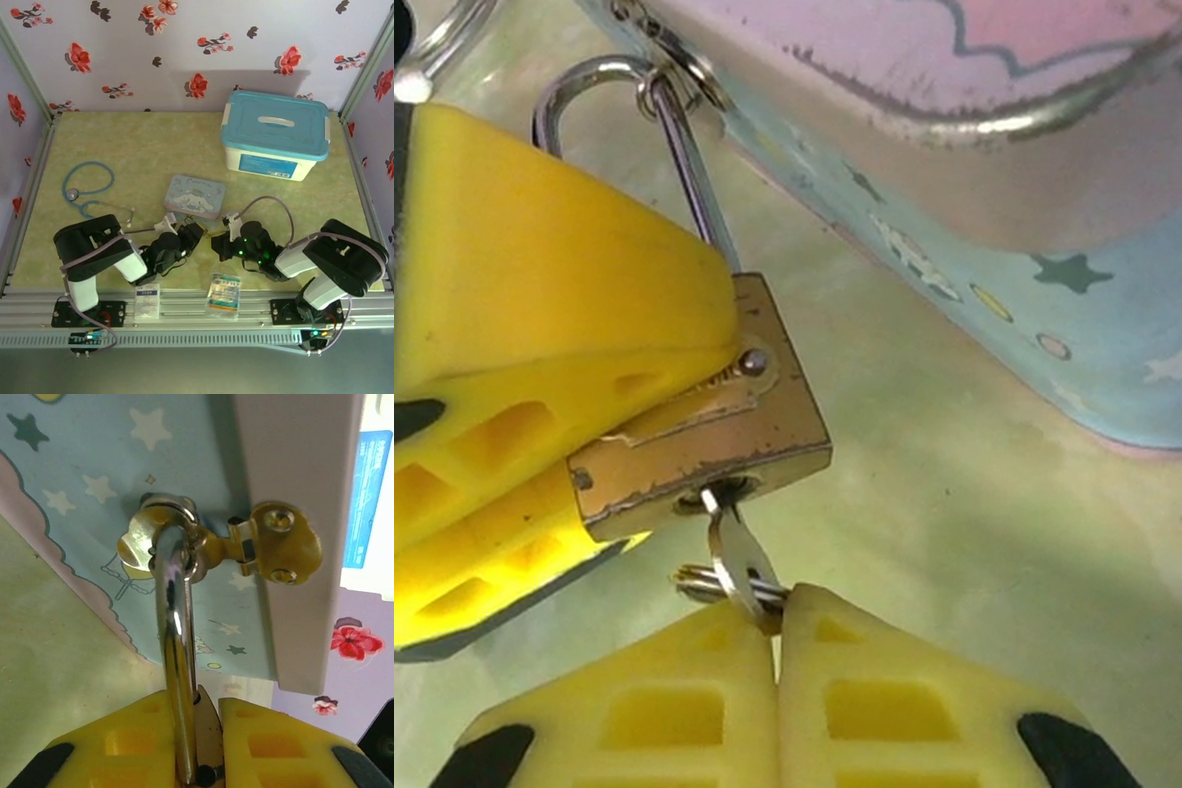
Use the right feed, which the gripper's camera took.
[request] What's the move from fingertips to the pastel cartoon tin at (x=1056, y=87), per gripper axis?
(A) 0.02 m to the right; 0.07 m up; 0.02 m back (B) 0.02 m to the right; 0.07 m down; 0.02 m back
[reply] (A) 0.02 m to the right; 0.07 m up; 0.02 m back
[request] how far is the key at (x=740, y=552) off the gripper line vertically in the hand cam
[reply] 0.01 m up
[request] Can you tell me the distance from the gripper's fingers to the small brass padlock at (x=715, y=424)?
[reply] 0.03 m
